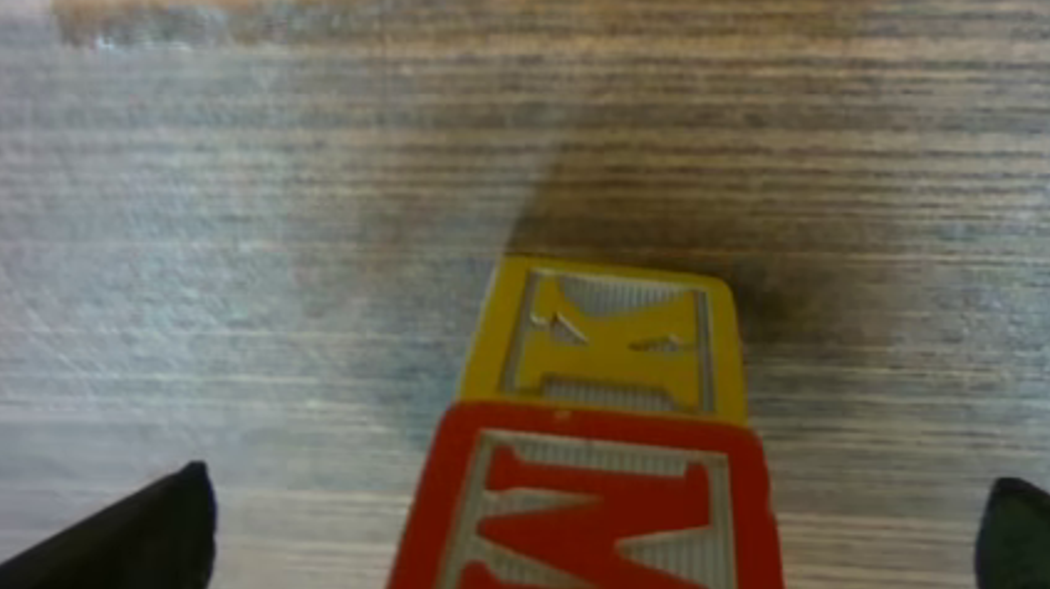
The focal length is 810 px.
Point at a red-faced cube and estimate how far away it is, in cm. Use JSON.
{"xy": [590, 558], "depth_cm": 6.3}
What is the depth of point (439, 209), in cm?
10.1
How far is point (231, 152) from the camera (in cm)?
10.0
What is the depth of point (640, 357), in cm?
8.7
